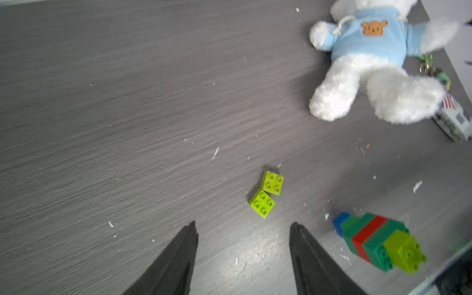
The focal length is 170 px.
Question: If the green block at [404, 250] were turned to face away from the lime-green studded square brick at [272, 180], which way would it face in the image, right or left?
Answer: Right

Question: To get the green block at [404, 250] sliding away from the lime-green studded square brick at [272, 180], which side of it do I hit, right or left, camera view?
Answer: Left

